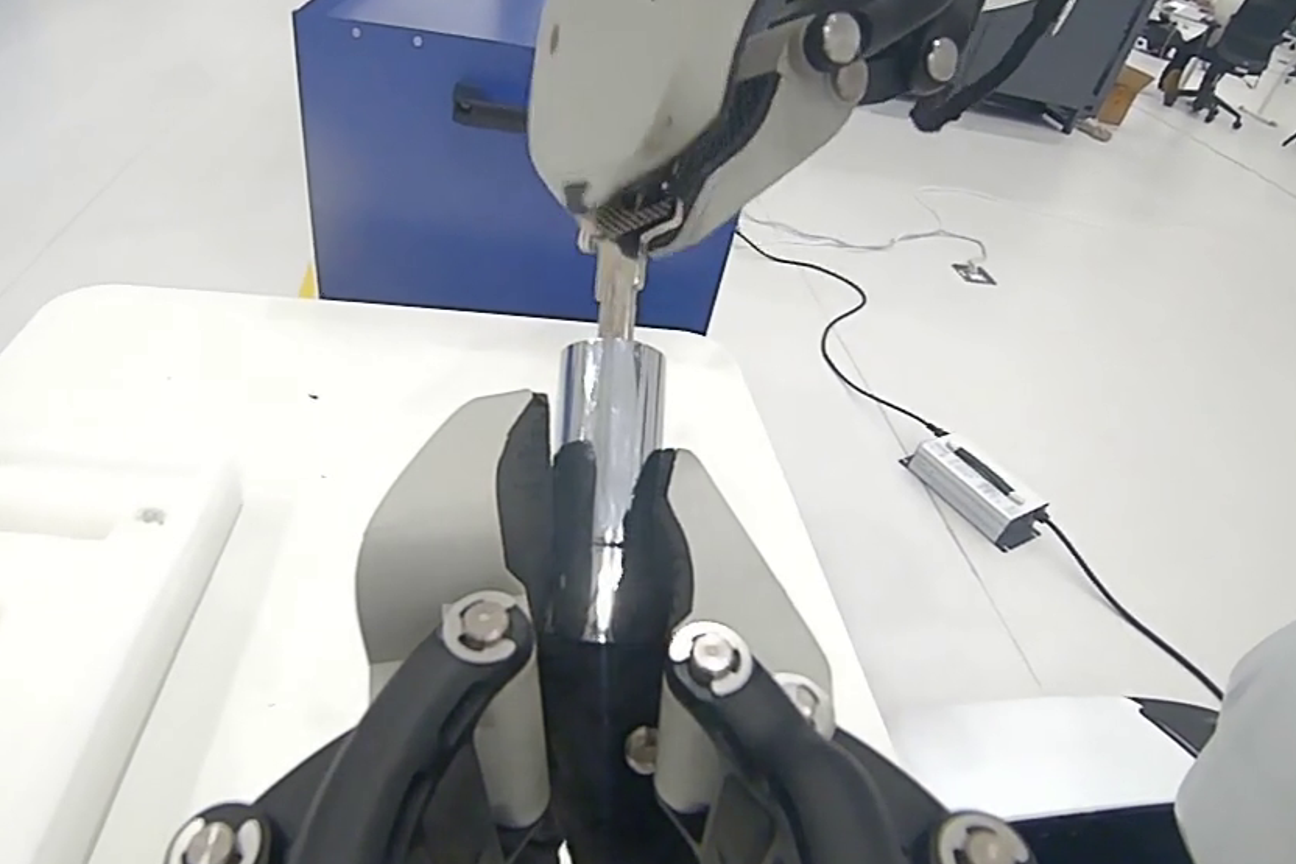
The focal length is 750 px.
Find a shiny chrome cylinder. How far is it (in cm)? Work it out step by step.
Pixel: (608, 400)
Opposite edges: (608, 640), (611, 338)
Span in pixels = √((611 − 608)² + (640 − 338)²) = 302 px
Physical span ≈ 4.7 cm
Depth = focal length × physical span ÷ span in pixels = 750 × 4.7 ÷ 302 = 11.7 cm
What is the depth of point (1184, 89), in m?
5.32
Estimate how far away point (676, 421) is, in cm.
61.6
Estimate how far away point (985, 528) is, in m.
1.52
